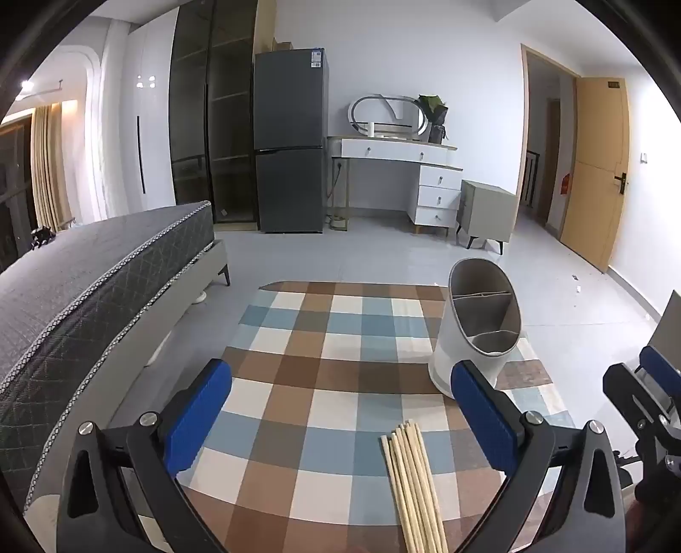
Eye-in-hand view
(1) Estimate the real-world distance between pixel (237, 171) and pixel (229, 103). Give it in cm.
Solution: I get 57 cm.
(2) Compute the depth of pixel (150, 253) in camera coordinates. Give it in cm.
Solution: 67 cm, roughly.
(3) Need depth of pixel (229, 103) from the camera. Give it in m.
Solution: About 1.45 m.
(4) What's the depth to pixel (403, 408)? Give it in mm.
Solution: About 328 mm from the camera.
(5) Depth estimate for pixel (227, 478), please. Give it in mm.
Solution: 229 mm from the camera.
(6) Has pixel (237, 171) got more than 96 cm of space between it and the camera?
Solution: yes
